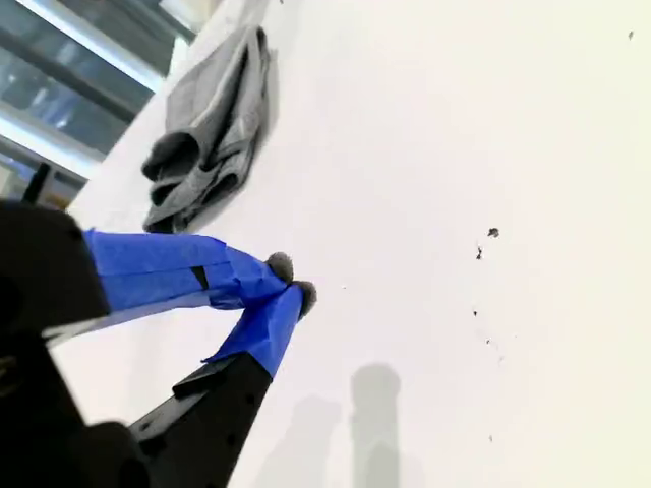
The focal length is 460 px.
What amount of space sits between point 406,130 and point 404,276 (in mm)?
90

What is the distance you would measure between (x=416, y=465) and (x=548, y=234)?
88 millimetres

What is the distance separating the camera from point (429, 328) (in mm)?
170

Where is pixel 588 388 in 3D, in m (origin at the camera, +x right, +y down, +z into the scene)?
(0.071, 0.040, 0.127)

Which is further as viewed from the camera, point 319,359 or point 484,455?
point 319,359

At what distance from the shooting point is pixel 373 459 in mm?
155

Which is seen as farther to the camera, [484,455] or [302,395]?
[302,395]

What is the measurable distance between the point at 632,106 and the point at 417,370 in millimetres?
120

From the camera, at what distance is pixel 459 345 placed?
0.523 ft

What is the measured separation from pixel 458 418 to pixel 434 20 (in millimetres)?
232

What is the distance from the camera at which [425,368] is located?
0.162m

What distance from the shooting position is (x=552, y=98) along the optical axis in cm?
18.8

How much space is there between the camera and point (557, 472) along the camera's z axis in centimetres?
12.1

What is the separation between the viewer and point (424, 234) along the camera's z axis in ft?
0.640

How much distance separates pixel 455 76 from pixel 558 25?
0.050 m

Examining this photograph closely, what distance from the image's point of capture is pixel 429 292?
178 millimetres

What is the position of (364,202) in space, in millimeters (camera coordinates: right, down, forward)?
(18, -21, 232)

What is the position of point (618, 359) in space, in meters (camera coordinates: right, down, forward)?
(0.079, 0.032, 0.126)

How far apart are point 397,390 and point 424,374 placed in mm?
12

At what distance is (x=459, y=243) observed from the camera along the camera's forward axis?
0.181 meters
